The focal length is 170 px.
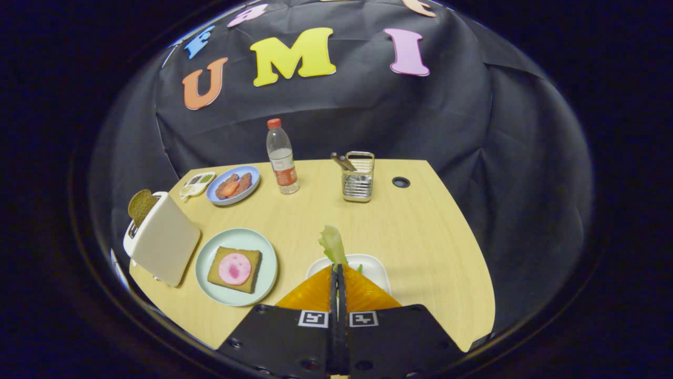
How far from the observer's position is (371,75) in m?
0.488

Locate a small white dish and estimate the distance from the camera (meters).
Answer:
(196, 184), 0.497 meters

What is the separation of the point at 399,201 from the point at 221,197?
1.766ft

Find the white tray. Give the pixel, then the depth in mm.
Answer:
[374,265], 285 mm

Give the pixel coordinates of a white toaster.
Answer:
(162,246)

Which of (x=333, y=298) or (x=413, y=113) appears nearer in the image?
(x=333, y=298)

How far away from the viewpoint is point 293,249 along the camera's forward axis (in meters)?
0.331

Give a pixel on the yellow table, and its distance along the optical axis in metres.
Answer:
(420, 237), 0.340 metres

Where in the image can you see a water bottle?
(282, 158)

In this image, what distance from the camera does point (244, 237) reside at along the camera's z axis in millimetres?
327

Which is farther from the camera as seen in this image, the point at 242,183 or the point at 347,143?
the point at 347,143

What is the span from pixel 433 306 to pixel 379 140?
708 millimetres

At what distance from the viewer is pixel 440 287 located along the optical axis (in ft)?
0.766

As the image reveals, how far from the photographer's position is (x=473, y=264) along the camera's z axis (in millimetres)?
256

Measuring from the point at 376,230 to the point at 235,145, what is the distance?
0.775 m

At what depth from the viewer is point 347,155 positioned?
445mm

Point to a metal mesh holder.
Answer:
[358, 179]

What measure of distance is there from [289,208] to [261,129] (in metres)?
0.492

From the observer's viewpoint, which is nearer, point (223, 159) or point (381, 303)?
point (381, 303)

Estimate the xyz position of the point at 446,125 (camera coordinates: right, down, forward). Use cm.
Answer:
(47.9, -36.0, 60.3)

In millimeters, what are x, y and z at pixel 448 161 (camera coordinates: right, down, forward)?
(547, -186, 730)

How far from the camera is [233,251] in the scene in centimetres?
28.0

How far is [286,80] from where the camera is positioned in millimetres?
511
